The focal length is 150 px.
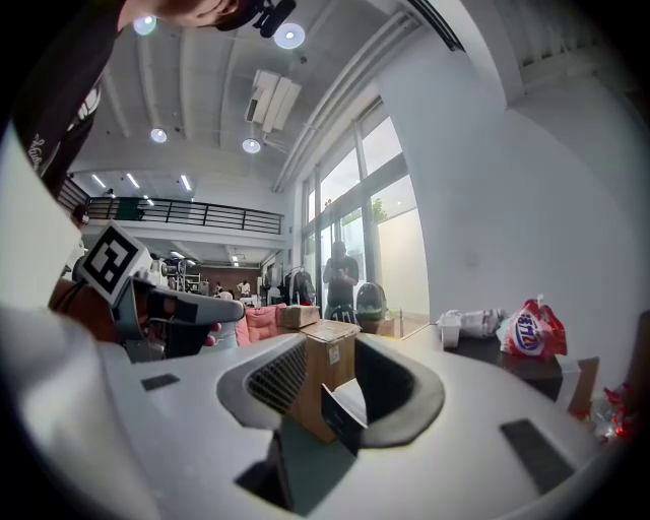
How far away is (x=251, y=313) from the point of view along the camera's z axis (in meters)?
1.531

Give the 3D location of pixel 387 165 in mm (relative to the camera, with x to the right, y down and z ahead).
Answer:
(813, -1368, 1972)

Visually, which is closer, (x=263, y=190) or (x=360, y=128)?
(x=360, y=128)

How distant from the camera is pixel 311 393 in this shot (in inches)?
29.59

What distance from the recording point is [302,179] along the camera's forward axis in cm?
461.3

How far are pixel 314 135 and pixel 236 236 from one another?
137.77 inches

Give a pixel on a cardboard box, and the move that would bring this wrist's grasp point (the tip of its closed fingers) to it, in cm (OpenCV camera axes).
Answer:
(327, 368), offset (-1.7, 54.4, 62.2)

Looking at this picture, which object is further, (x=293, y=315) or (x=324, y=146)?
(x=324, y=146)

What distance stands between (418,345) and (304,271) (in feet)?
9.672

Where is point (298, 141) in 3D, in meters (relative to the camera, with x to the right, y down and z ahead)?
(-0.854, -2.954, 3.283)

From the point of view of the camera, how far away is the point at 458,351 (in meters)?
0.391

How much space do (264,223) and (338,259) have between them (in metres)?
3.749

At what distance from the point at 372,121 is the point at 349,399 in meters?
3.683

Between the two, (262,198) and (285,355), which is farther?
(262,198)

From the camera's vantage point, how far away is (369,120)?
2390mm

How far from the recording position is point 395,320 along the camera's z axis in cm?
157.8

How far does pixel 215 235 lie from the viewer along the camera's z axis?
144.34 inches

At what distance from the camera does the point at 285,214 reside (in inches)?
197.01
